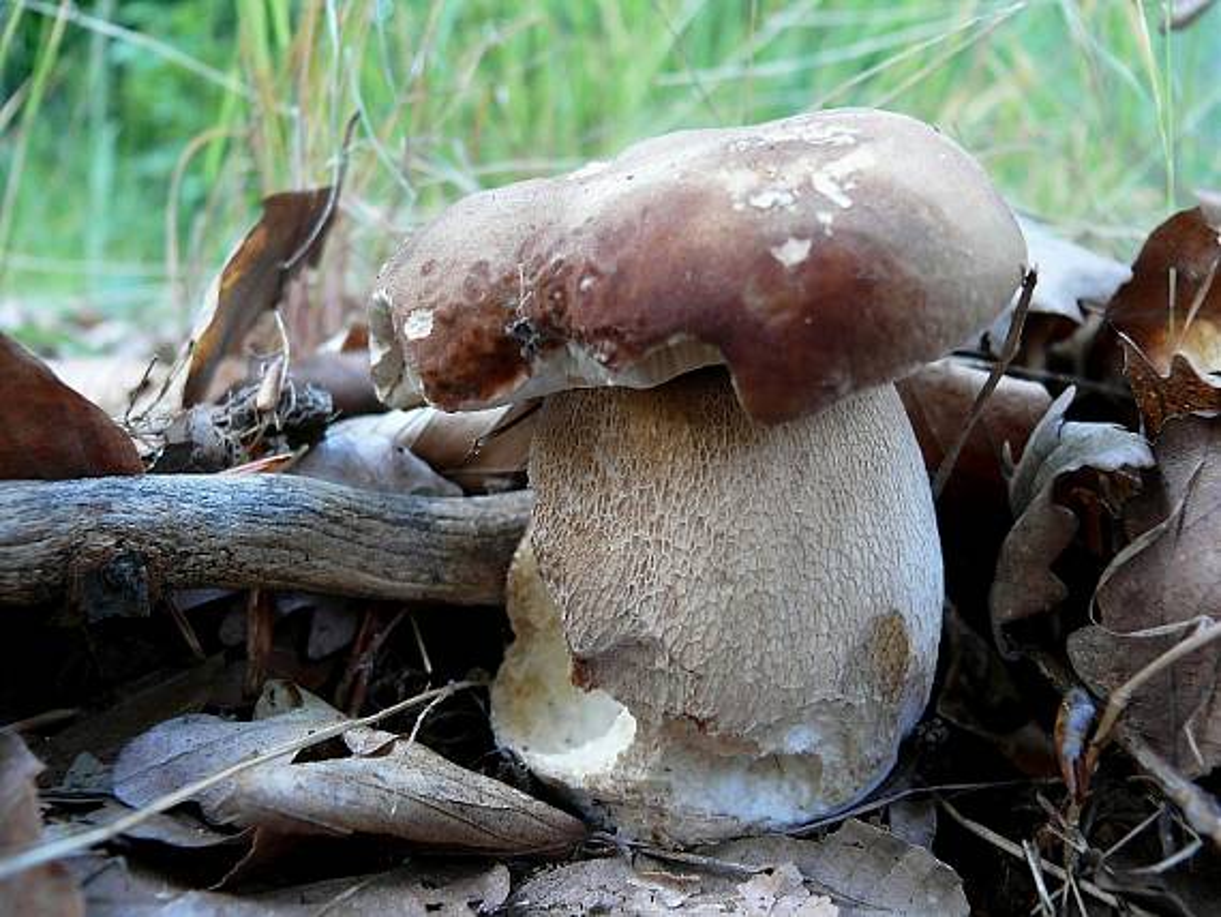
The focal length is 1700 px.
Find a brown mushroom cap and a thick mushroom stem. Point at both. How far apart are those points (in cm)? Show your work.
Brown mushroom cap: pixel (707, 271), depth ≈ 24.1 cm
Thick mushroom stem: pixel (720, 607), depth ≈ 27.5 cm
Difference in the image plane ≈ 5.1 cm
Depth difference = 27.5 - 24.1 = 3.4 cm
Total distance = √(difference in the image plane² + depth difference²) = √(5.1² + 3.4²) = 6.1 cm
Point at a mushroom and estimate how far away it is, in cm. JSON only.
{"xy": [712, 451], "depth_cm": 27.5}
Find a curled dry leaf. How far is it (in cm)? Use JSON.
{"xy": [337, 783], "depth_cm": 26.2}
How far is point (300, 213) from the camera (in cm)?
36.8
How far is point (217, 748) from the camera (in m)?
0.278
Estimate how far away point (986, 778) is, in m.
0.307
